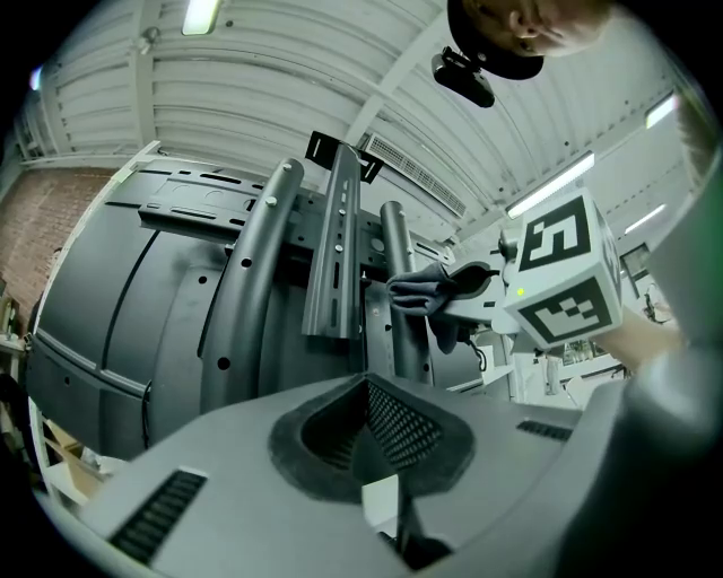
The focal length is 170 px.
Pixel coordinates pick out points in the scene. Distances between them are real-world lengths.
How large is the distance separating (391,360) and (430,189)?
1.647m

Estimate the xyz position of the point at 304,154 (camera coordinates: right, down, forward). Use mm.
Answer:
(-556, -1293, 1322)

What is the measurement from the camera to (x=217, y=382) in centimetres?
9.6

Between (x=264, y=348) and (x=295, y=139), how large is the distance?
5.941 feet

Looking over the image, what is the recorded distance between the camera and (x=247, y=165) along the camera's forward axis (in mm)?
1320

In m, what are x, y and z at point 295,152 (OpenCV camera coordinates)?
(-0.641, -1.303, 1.300)

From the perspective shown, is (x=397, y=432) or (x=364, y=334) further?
(x=364, y=334)

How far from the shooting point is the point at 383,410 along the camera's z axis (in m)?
0.083

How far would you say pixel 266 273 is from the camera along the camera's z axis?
0.511 feet

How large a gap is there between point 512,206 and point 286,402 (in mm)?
2234

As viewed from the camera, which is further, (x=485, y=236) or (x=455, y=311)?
(x=485, y=236)

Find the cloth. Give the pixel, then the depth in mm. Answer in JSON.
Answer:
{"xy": [424, 289], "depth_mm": 170}

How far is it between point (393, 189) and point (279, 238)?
5.026 feet

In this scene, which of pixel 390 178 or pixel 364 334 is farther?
pixel 390 178

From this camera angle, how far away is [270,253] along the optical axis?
0.545ft

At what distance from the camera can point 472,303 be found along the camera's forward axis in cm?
15.3

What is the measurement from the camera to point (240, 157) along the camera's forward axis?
1.227m

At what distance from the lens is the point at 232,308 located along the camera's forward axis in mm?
123
